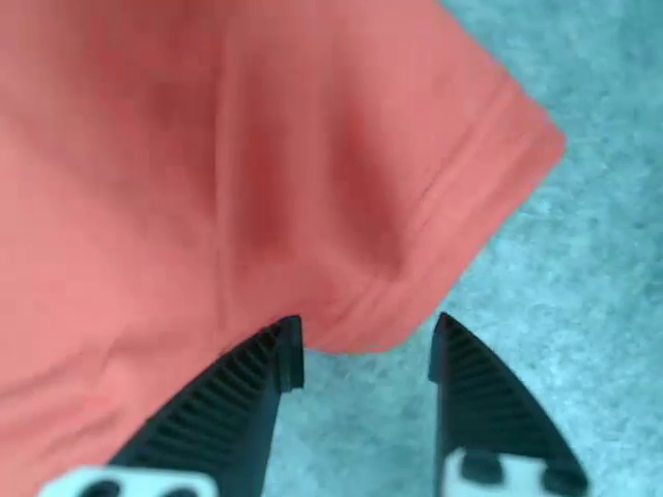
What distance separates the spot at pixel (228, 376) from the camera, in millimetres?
105
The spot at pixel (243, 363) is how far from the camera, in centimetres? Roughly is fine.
11
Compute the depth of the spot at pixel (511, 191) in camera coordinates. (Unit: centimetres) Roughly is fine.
16
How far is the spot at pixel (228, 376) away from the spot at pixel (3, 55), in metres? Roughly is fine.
0.13
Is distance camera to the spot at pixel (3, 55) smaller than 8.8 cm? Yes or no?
No.
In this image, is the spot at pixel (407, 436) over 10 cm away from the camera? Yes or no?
Yes.
